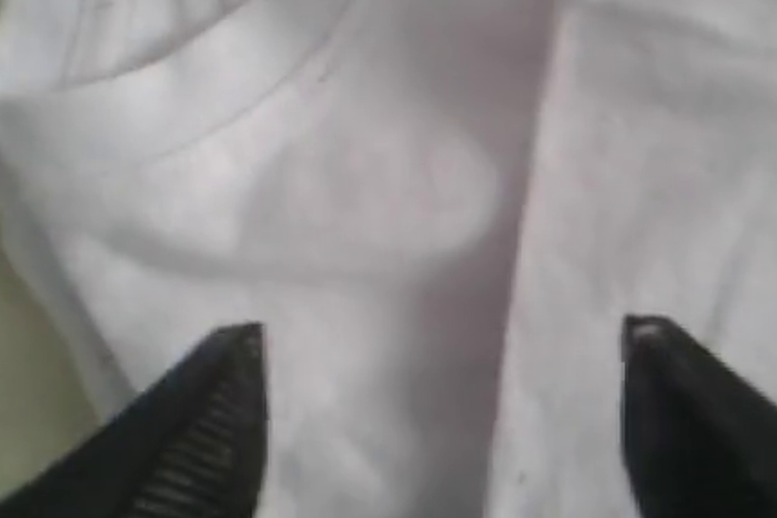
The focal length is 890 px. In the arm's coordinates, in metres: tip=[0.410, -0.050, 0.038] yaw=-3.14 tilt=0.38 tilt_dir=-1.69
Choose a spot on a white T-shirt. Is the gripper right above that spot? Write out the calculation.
White T-shirt: pixel (250, 98)
Spot straight below the gripper: (425, 312)
Error right in the image ≈ -0.036 m
Error up in the image ≈ 0.042 m
Image right, in the arm's axes = (cos(yaw), sin(yaw)) = (cos(-3.14), sin(-3.14)) = (-1.000, -0.002)
Image up, in the arm's axes = (-sin(yaw), cos(yaw)) = (0.002, -1.000)
Move = error right × image right + error up × image up = -0.036 × (-1.000, -0.002) + 0.042 × (0.002, -1.000) = (0.036, -0.042) m
Goal = tip + move = (0.410, -0.050) + (0.036, -0.042) = (0.446, -0.092) m
Distance to move = √(0.036² + (-0.042)²) = 0.055 m
Lined up (within 0.02 m)? 0.055 ≥ 0.02, so no
